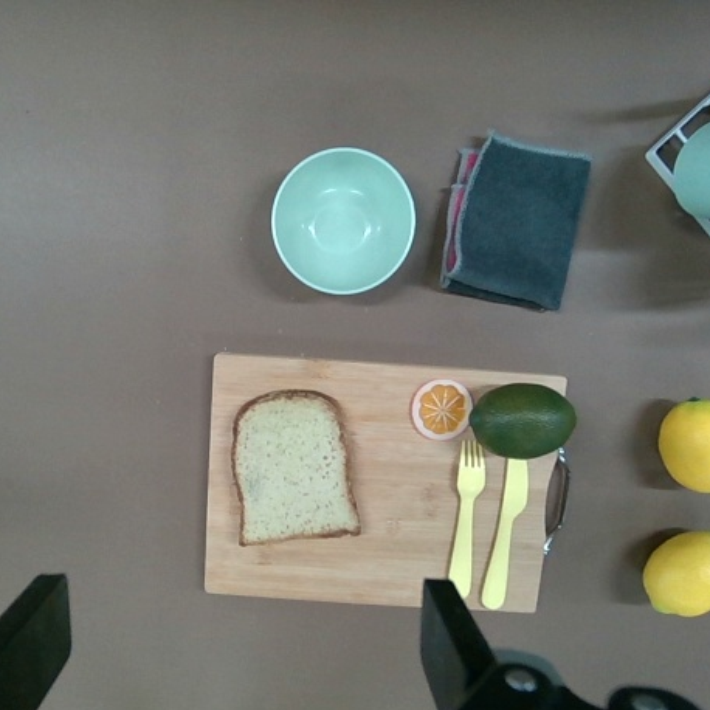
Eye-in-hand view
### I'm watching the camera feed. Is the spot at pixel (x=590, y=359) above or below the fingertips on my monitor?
Above.

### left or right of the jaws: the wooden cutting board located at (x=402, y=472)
Right.

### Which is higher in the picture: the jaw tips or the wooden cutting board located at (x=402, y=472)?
The wooden cutting board located at (x=402, y=472).

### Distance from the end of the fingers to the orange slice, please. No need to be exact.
42 centimetres.

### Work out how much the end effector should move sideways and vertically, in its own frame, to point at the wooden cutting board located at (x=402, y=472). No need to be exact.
Right by 12 centimetres, down by 8 centimetres.

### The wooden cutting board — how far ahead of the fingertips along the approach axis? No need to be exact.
40 centimetres.

